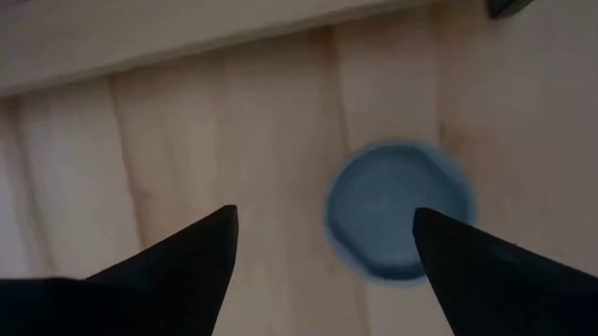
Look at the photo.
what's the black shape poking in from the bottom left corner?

a gripper finger

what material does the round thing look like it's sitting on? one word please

wood

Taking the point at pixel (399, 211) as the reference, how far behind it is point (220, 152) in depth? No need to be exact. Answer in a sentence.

From the camera, point (220, 152) is more distant than the point at pixel (399, 211) by 35 mm.

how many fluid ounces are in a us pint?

there are 16 us fluid ounces in a us pint.

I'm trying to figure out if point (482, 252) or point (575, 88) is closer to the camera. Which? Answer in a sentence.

Comparing how far point (482, 252) and point (575, 88) are from the camera, the nearer is point (482, 252).

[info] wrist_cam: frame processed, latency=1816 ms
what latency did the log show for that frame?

the log showed a latency of 1816 ms.

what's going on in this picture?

a dim, blurry view of a round blue-grey object on a wooden surface, with two black gripper fingers reaching in from the bottom.

